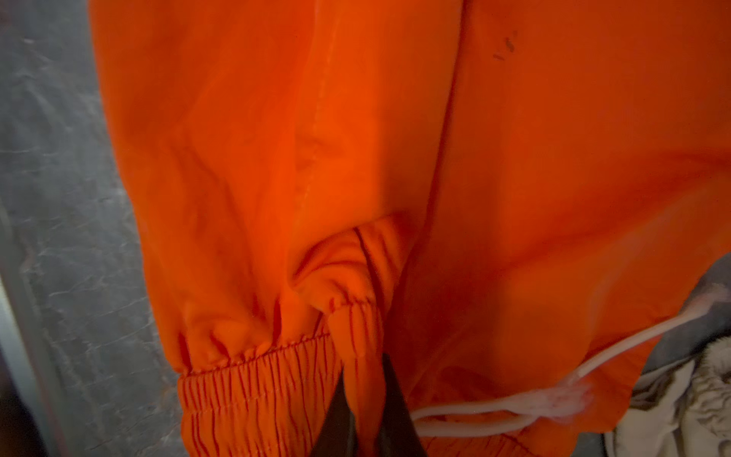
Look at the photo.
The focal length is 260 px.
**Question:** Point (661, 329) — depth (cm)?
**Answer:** The camera is 17.1 cm from point (661, 329).

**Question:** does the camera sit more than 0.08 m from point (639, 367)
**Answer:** Yes

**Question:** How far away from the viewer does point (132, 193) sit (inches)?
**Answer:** About 4.2 in from the camera.

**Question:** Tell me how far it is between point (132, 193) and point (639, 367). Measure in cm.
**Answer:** My estimate is 31.5 cm.

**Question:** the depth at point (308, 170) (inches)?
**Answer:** Estimated at 4.0 in.

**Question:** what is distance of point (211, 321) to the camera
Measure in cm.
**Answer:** 11.4 cm, roughly.

